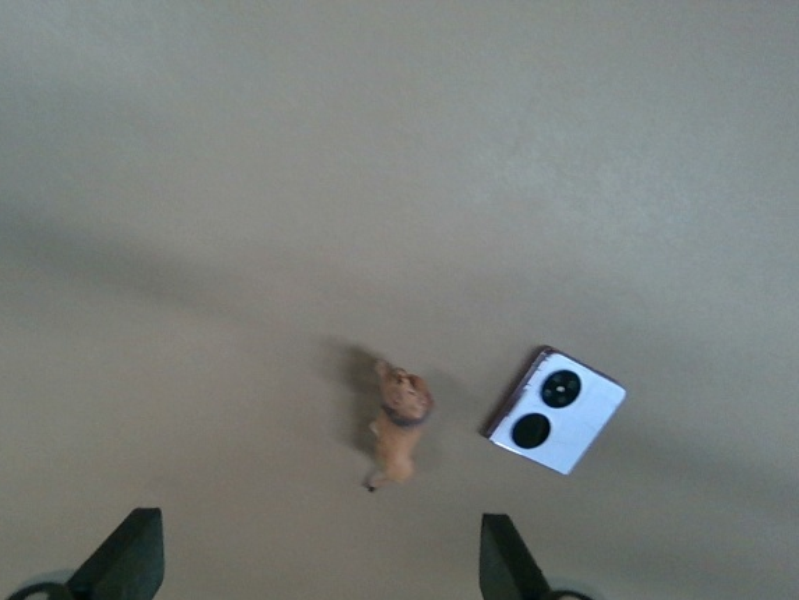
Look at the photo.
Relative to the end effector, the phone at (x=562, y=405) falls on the right.
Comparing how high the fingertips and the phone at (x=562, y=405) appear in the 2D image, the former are lower.
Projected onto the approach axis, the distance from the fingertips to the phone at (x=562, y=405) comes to 242 millimeters.
